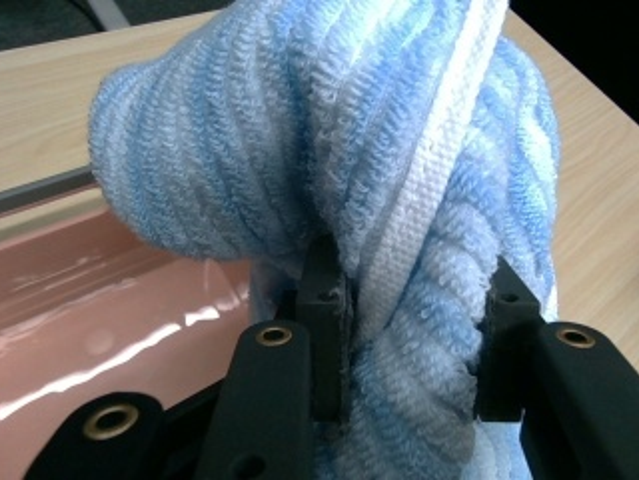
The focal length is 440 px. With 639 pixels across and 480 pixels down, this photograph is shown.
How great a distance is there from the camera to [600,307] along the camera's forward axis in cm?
36.8

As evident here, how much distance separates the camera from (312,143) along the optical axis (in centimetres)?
9.0

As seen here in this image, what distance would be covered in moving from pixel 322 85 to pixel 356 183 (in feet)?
0.065

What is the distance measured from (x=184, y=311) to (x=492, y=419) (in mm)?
264

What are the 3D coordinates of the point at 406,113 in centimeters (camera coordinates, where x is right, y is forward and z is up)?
(1.6, 7.9, 2.3)

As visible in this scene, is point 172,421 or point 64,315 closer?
point 172,421

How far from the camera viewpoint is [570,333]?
0.070 metres

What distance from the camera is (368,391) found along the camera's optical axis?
8.1cm

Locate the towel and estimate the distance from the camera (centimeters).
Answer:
(406, 201), 7.8 centimeters

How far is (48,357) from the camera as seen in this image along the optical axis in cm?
28.3

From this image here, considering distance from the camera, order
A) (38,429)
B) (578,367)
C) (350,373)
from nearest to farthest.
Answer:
(578,367) → (350,373) → (38,429)

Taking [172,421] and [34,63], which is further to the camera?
[34,63]

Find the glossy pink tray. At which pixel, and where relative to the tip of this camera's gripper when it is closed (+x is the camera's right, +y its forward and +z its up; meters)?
(56, 319), offset (-0.189, 0.183, -0.043)

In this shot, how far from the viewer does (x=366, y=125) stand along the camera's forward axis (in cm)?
8.1

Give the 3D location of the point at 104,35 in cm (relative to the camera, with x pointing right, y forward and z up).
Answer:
(-20.0, 42.5, 19.2)

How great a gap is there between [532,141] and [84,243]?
0.908 feet

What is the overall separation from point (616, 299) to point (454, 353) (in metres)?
0.393

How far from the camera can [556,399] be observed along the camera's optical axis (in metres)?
0.060

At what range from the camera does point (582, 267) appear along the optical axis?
0.387 meters
